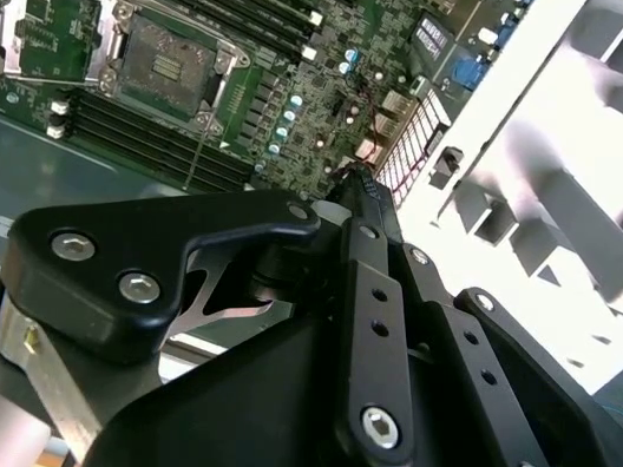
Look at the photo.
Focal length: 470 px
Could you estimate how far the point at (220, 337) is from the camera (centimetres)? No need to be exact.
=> 27 cm
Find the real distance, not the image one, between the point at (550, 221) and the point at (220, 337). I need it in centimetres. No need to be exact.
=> 29 cm
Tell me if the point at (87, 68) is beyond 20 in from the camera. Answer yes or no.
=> No
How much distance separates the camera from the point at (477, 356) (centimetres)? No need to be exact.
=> 9 cm
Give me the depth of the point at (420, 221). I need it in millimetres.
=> 212 mm
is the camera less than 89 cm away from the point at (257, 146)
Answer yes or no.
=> Yes
